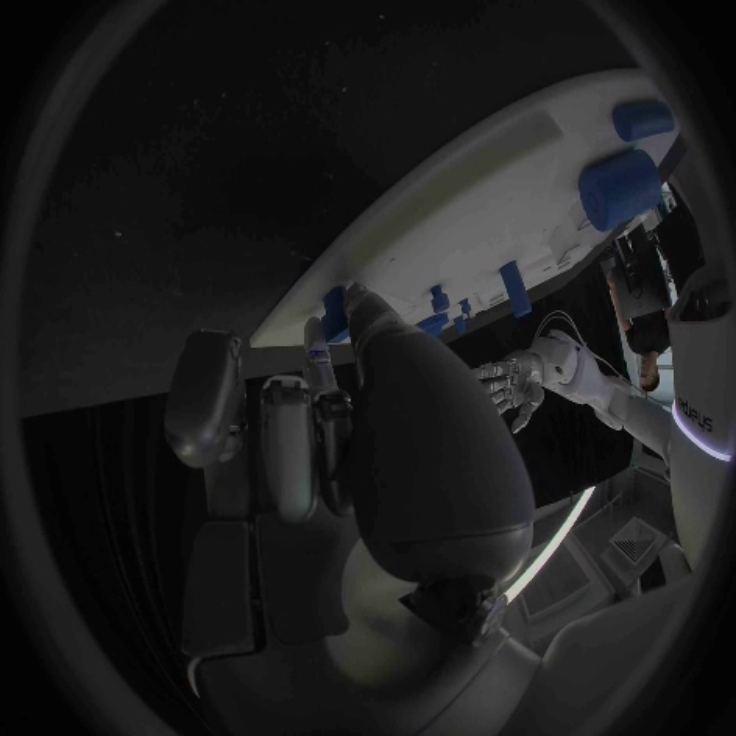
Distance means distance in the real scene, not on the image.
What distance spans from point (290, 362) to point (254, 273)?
18.5 centimetres

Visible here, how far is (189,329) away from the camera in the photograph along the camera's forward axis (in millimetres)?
115

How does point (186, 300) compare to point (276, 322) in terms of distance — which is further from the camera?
point (276, 322)

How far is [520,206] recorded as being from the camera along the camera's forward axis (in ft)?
0.255

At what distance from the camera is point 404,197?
7.8 centimetres

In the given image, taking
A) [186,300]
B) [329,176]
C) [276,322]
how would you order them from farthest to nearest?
[276,322], [186,300], [329,176]

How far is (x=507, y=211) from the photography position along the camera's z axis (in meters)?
0.080

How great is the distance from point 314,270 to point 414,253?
5.5cm

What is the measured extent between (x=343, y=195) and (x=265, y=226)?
0.118ft

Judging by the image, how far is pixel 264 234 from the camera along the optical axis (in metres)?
0.081

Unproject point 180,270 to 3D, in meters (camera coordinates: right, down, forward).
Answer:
(-0.090, -0.037, 0.071)

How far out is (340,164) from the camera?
64 millimetres

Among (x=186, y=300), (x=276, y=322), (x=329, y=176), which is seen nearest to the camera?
(x=329, y=176)

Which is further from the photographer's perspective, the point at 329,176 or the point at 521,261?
the point at 521,261

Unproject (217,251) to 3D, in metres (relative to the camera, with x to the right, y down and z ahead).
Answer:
(-0.069, -0.043, 0.075)

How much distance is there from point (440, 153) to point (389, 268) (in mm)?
52

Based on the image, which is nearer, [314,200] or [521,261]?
[314,200]

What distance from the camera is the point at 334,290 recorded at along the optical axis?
0.132 metres

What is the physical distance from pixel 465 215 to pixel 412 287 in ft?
0.201

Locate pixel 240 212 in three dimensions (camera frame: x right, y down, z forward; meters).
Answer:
(-0.050, -0.049, 0.065)

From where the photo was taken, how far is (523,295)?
14.3 centimetres

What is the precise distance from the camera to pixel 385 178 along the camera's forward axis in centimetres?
7.6

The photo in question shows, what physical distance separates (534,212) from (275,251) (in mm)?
145
